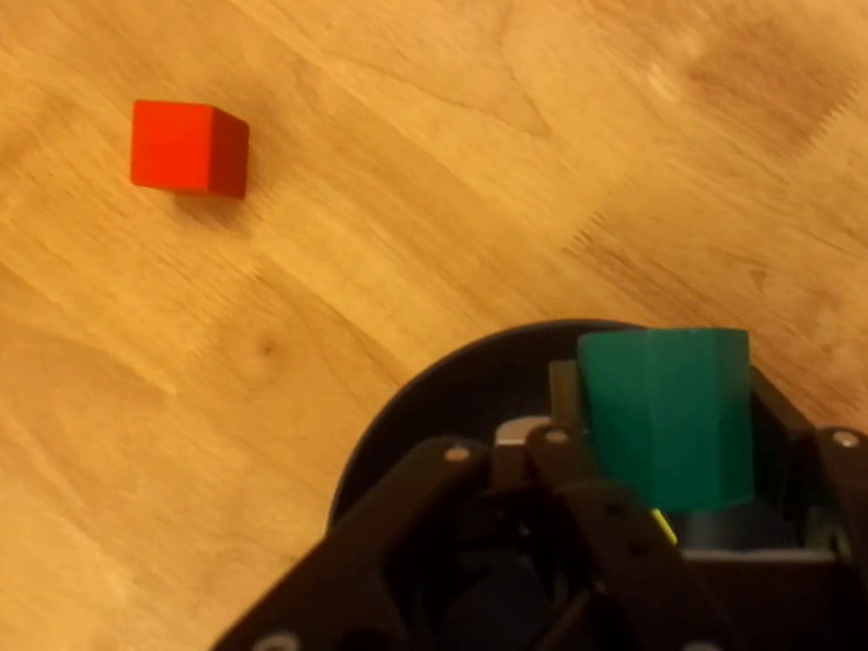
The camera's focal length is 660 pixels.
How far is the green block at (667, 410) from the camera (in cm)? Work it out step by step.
Real size ≈ 3.8 cm
Opposite edges: (663, 329), (673, 511)
Size in the image = √((673 - 663)² + (511 - 329)²) = 182 px
Depth = focal length × real size / size in the image = 660 × 3.8 / 182 = 13.8 cm
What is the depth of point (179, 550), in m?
0.300
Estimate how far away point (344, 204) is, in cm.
28.4
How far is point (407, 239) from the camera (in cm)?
28.2
